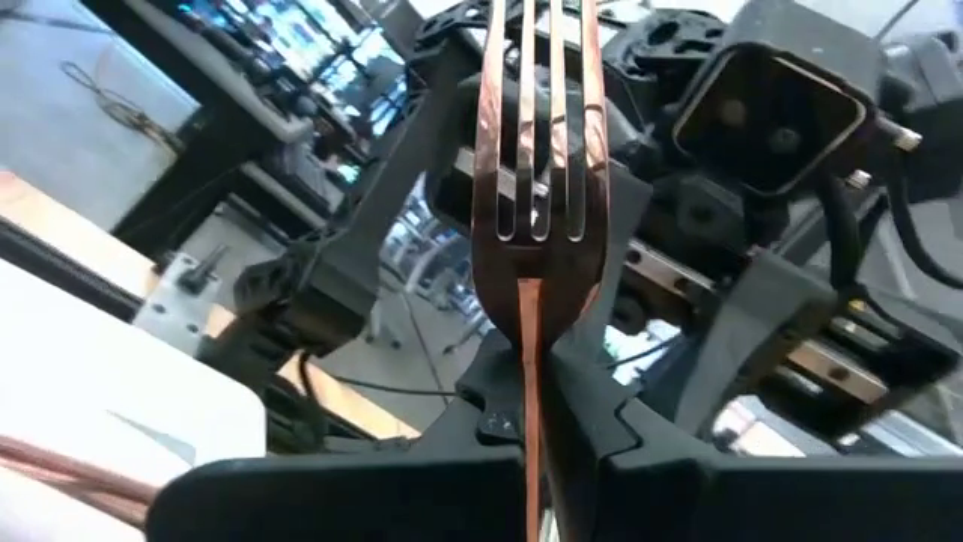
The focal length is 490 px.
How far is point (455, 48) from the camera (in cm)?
42.3
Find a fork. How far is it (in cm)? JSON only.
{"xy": [536, 255], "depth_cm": 9.0}
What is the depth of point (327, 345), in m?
0.397
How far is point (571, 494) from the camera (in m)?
0.074
